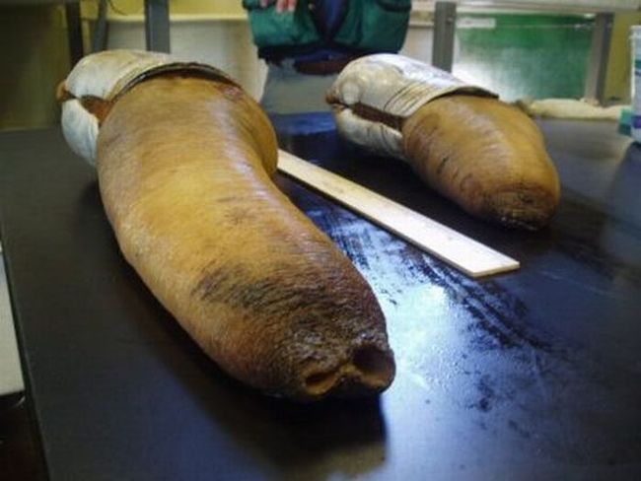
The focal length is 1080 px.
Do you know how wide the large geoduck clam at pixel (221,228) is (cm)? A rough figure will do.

11

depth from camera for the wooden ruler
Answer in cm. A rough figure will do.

91

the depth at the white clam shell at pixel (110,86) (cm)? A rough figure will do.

96

